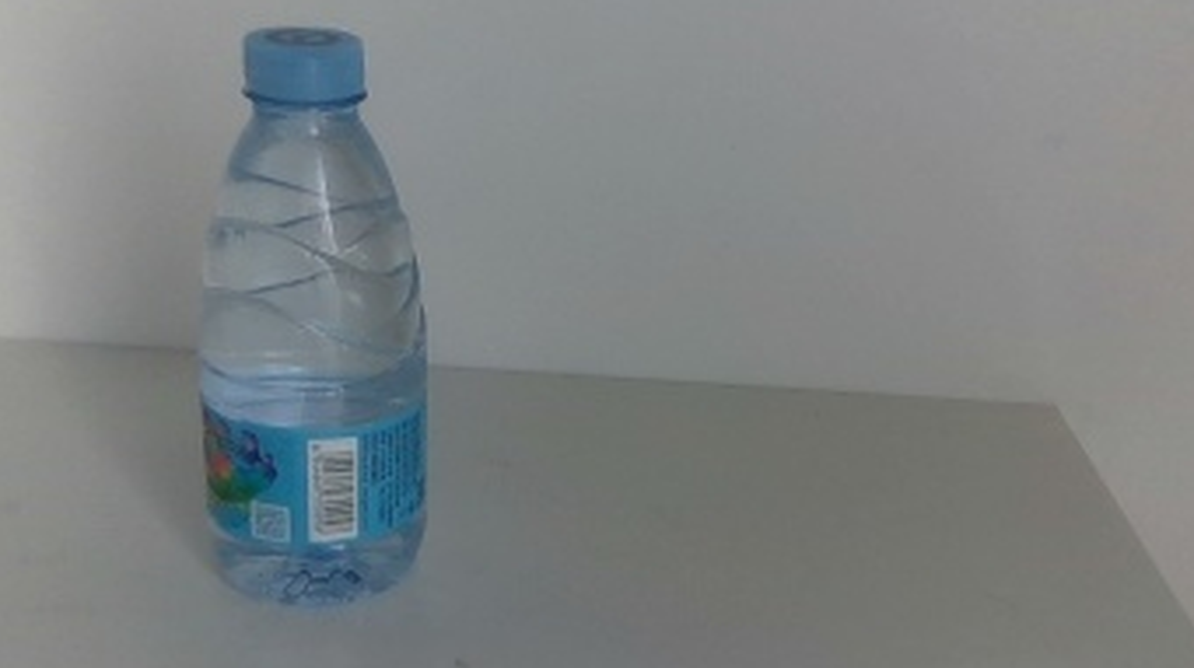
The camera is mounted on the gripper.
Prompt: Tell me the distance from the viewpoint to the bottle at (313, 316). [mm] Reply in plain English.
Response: The bottle at (313, 316) appears at a camera distance of 459 mm.

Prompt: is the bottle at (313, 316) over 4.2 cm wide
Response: Yes

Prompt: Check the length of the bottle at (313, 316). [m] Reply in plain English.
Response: Taking its longest dimension, the bottle at (313, 316) measures about 0.171 m.

